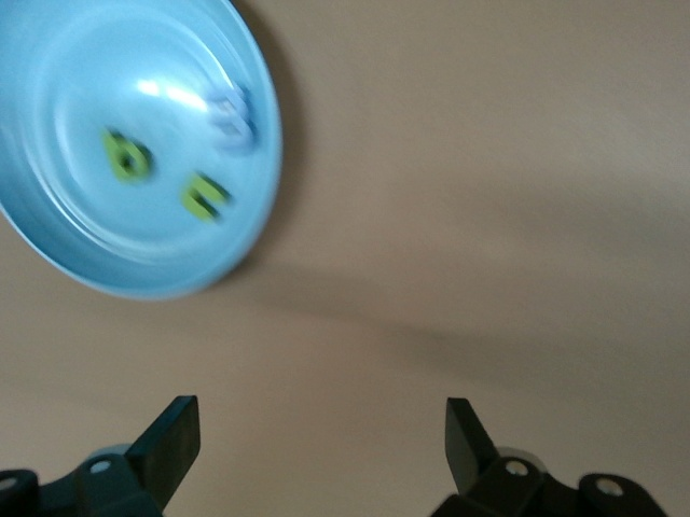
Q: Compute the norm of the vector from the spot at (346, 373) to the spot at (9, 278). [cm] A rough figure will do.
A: Around 26 cm, point to point.
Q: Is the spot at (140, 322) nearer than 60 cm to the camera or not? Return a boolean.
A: True
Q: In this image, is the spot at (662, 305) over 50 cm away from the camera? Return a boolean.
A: False
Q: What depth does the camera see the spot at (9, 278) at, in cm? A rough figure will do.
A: Maybe 31 cm.
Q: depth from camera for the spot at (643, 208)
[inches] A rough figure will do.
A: Somewhere near 9 in.
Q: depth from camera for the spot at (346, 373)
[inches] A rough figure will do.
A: The spot at (346, 373) sits about 11 in away.
